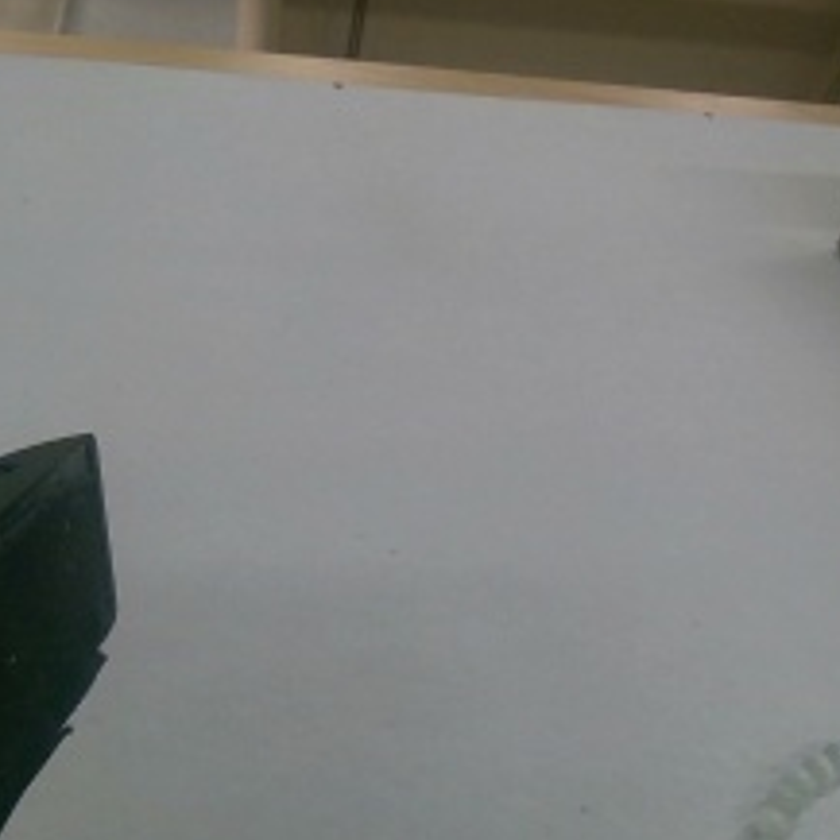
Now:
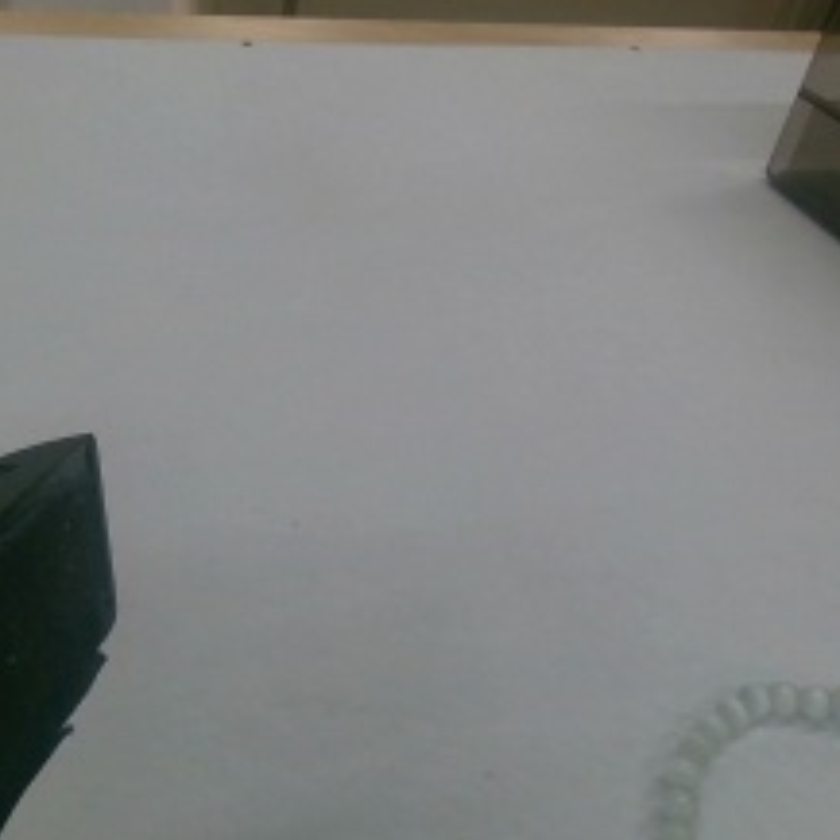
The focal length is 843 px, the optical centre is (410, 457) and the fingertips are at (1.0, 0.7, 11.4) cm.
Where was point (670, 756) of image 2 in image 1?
[759, 806]
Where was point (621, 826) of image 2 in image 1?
out of view
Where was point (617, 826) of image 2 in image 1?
out of view
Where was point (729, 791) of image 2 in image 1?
out of view
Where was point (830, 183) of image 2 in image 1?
out of view
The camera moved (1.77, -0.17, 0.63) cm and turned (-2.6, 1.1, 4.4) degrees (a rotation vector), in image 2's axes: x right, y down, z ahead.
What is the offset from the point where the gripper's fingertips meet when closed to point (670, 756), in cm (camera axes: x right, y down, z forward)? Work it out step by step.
Match in image 1: (759, 806)
Lens distortion: small
Without the rotation = (759, 806) rotated by (2.6, -1.1, -4.4) degrees = (758, 733)
Disparity in x = 758 - 670 = 88 px
Pixels from centre = 758 - 410 = 348 px
Depth = (focal length * move right - pixels from centre * move ahead) / disparity = (843 * 1.77 - 348 * 0.63) / 88 = (1492.11 - 219.24) / 88 = 1272.87 / 88 = 14.5 cm
Right of the camera = (x - centre x) * depth / focal length = (670 - 410) * 14.5 / 843 = 4.5 cm
Down from the camera = (y - centre y) * depth / focal length = (756 - 457) * 14.5 / 843 = 5.1 cm
From the fingertips = (right, down, depth) - fingertips = (4.5, 5.1, 14.5) - (1.0, 0.7, 11.4) = (3.5, 4.4, 3.1) cm
If I closed now, would that point be between the fingertips? no
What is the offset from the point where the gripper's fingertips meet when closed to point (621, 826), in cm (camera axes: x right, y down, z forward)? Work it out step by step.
Match in image 1: out of view, so can't triangulate
Depth by eye ≈ 13.5 cm
Right of the camera = (x - centre x) * depth / focal length = (621 - 410) * 13.5 / 843 = 3.4 cm
Down from the camera = (y - centre y) * depth / focal length = (826 - 457) * 13.5 / 843 = 5.9 cm
From the fingertips = (right, down, depth) - fingertips = (3.4, 5.9, 13.5) - (1.0, 0.7, 11.4) = (2.4, 5.2, 2.1) cm
If I closed now, would that point be between the fingertips? no
